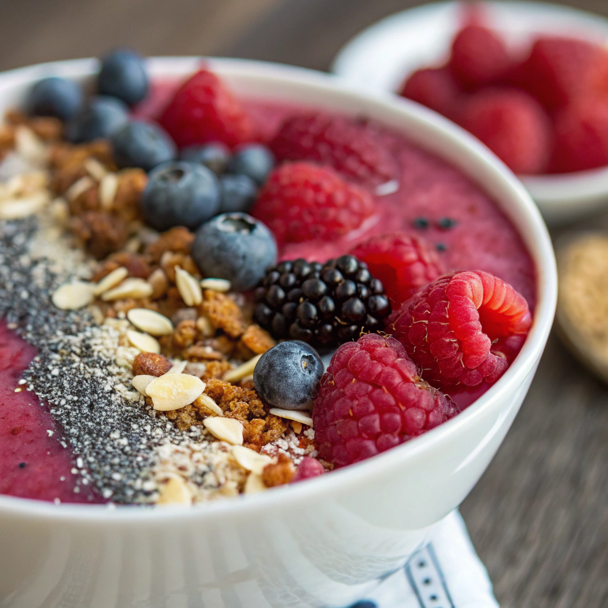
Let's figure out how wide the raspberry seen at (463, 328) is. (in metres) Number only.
0.019

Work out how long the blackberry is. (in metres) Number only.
0.024

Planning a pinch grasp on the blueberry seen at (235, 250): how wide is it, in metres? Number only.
0.016

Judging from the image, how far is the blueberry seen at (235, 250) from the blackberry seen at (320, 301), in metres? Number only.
0.021

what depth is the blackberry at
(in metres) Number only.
0.183

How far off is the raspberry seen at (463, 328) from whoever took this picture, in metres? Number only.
0.170

